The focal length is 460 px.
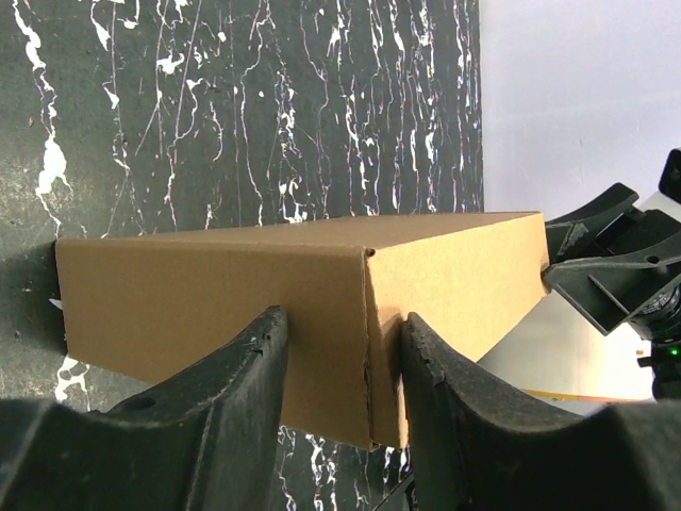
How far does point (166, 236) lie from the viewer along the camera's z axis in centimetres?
21.2

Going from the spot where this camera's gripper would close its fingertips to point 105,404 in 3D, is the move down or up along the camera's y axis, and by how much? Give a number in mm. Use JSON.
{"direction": "down", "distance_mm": 62}

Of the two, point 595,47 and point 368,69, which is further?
point 595,47

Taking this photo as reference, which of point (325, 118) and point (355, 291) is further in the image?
point (325, 118)

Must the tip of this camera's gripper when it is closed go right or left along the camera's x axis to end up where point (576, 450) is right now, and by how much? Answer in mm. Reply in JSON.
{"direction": "right", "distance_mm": 19}

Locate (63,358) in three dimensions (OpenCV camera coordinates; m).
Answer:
(-0.141, 0.052, 0.234)

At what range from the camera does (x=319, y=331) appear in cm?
14.0

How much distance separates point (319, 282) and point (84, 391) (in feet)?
0.586

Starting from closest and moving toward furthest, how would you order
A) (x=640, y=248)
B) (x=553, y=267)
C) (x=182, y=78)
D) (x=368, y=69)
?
(x=182, y=78), (x=553, y=267), (x=640, y=248), (x=368, y=69)

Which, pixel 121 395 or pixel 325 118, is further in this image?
pixel 325 118

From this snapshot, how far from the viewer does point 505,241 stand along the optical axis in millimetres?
249

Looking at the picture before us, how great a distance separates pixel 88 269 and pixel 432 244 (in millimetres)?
155

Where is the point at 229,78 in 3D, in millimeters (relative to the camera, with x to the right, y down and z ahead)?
(-79, -126, 328)

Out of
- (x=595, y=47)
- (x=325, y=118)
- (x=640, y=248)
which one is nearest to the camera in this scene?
(x=640, y=248)

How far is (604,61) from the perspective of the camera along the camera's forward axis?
0.740 metres

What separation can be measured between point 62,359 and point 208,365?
0.183 m

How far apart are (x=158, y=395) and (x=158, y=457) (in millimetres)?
30

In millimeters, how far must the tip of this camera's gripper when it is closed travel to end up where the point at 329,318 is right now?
12

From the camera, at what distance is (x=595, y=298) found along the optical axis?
343 mm

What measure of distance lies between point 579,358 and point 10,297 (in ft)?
1.950

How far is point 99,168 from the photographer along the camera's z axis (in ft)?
0.823

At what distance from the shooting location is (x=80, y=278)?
21.6 cm

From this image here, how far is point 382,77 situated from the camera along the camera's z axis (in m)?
0.512

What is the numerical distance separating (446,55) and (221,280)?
0.627 m

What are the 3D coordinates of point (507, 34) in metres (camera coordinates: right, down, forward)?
(0.301, -0.398, 0.822)

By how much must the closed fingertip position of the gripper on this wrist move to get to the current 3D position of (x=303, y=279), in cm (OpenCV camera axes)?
(-1.1, -1.2, -0.8)

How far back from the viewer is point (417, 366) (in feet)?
0.309
